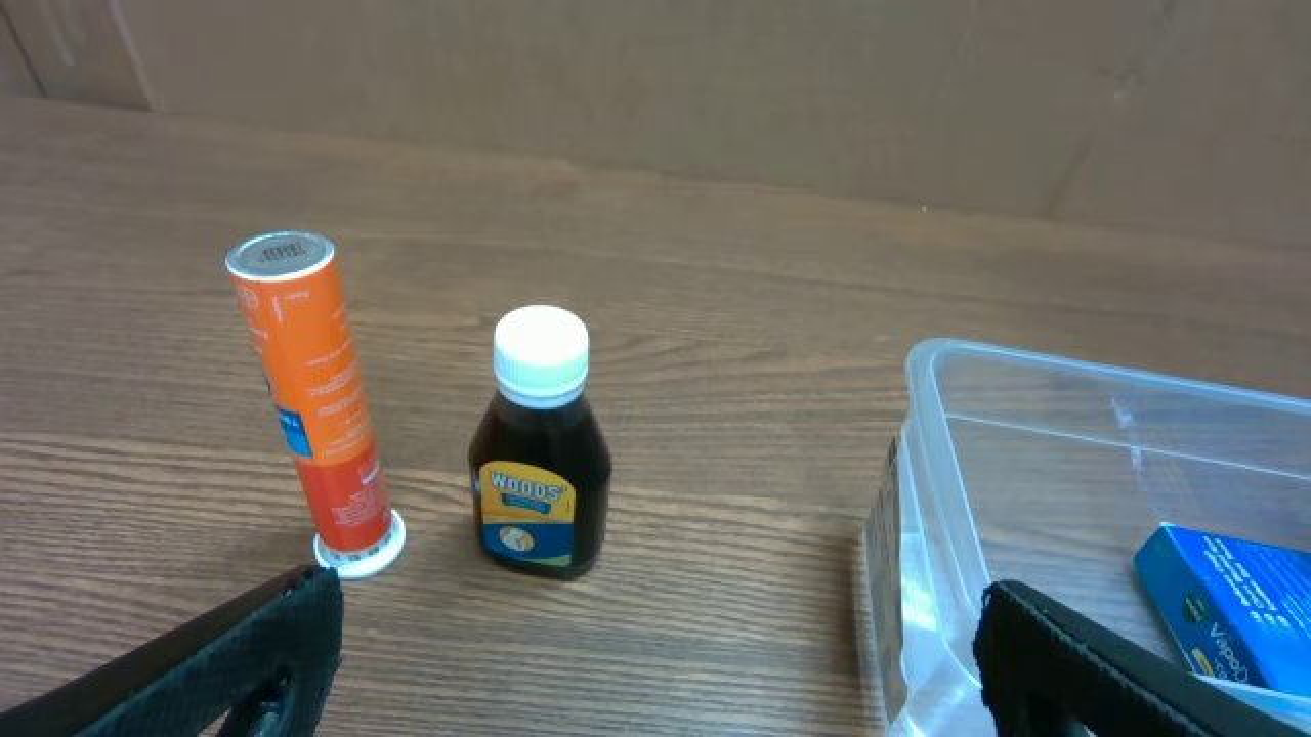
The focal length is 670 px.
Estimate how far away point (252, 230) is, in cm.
44.3
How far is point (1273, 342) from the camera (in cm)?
48.1
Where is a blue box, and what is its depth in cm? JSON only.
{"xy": [1225, 584], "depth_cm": 25.8}
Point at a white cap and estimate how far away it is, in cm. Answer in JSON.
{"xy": [539, 330], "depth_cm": 20.8}
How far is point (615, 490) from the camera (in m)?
0.307
